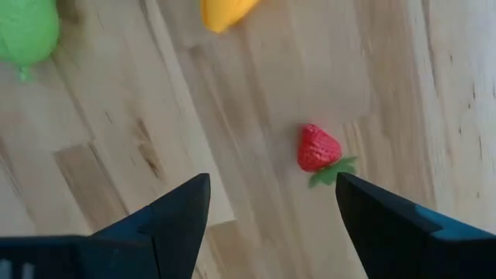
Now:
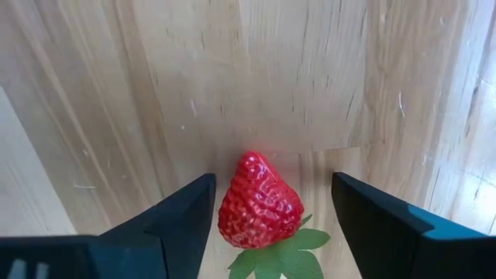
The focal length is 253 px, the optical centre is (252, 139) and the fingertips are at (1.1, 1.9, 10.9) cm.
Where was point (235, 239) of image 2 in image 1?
[307, 168]
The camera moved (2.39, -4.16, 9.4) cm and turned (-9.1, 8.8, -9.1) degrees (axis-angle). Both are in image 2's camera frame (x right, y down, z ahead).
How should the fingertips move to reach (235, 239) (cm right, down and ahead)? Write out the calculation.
In image 1: (307, 168)
Lens distortion: small
Corrected for the turn = (307, 168) rotated by (9.1, -8.8, 9.1) degrees = (265, 133)
Disparity in y = 133 − 239 = -106 px
Pixels from centre = 133 − 139 = -6 px
Depth = (focal length × move down − pixels from centre × move ahead) ÷ disparity = (253 × (-4.16) − (-6) × 9.4) ÷ (-106) = (-1052.48 − (-56.4)) ÷ (-106) = -996.08 ÷ (-106) = 9.4 cm
Right of the camera = (x − centre x) × depth ÷ focal length = (235 − 252) × 9.4 ÷ 253 = -0.6 cm
Down from the camera = (y − centre y) × depth ÷ focal length = (239 − 139) × 9.4 ÷ 253 = 3.7 cm
Offset = (right, down, depth) − fingertips = (-0.6, 3.7, 9.4) − (1.1, 1.9, 10.9) = (-1.7, 1.8, -1.5) cm
Would the fingertips close on that exact spot? maybe
